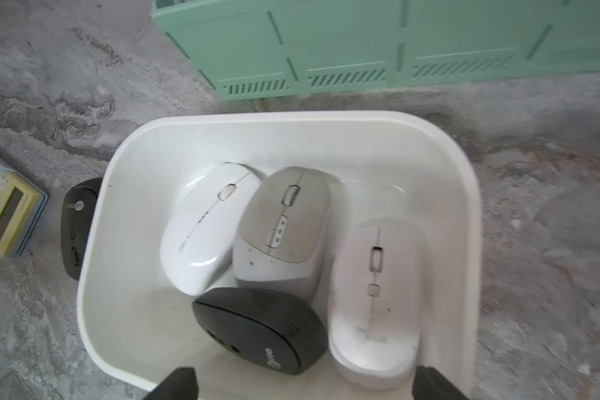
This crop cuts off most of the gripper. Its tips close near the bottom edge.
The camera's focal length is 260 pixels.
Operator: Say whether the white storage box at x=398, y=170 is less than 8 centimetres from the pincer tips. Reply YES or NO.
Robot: NO
